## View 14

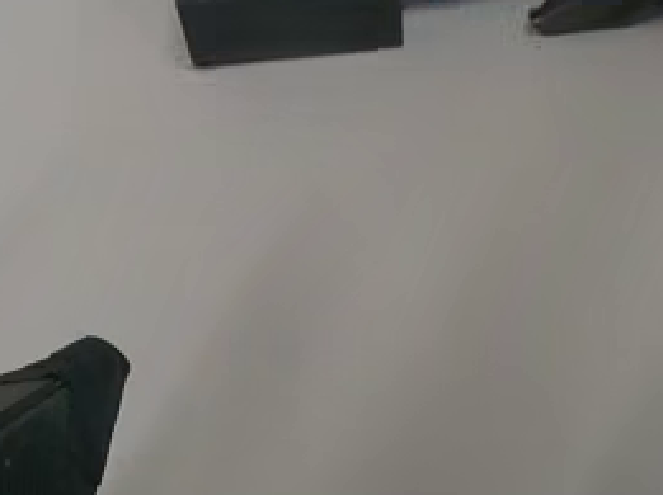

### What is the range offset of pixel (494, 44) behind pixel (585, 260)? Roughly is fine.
3 centimeters

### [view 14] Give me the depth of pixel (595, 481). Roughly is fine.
16 centimeters

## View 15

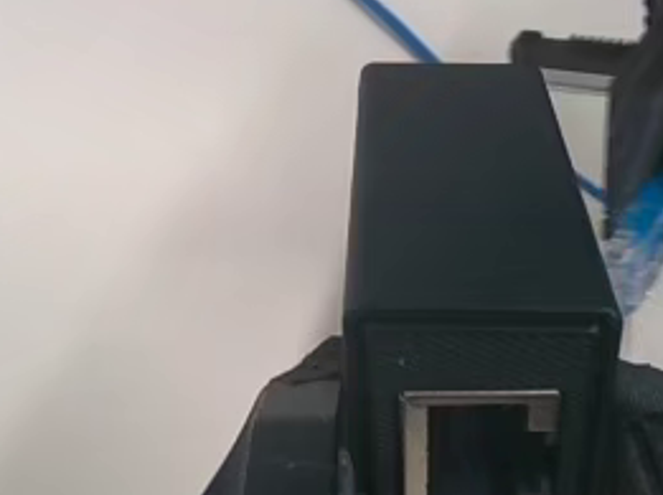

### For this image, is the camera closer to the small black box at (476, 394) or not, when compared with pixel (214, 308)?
Yes

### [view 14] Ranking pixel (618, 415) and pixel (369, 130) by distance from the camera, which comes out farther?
Pixel (369, 130)

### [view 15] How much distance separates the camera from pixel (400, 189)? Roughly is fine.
9 centimeters

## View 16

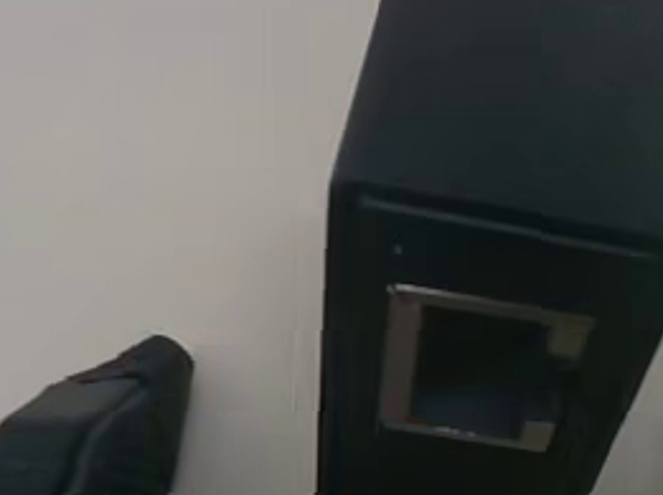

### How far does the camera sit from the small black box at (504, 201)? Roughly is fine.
6 centimeters

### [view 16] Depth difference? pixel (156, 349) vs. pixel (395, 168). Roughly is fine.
4 centimeters

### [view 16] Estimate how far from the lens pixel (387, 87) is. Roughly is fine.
7 centimeters

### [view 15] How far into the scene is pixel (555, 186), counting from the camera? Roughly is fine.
9 centimeters

